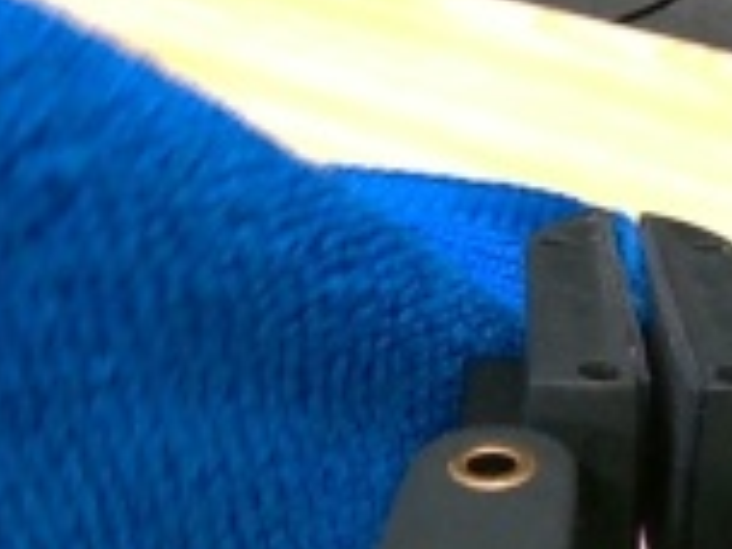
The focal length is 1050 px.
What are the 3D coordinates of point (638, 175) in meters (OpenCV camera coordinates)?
(0.080, -0.029, 0.299)

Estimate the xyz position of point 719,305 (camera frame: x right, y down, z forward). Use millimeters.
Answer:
(31, 3, 88)

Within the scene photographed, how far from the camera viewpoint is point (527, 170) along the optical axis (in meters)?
0.307

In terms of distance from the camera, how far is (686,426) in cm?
7.6

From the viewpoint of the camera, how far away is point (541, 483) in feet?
0.224

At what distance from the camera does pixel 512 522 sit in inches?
2.57

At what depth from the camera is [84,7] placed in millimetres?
408

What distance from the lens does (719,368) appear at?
0.252ft

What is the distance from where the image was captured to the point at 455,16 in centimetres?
36.9

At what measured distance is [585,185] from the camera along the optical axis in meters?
0.299

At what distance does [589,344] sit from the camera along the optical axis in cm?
8.3

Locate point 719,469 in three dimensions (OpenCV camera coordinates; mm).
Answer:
(27, 15, 76)

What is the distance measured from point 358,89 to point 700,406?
0.283m
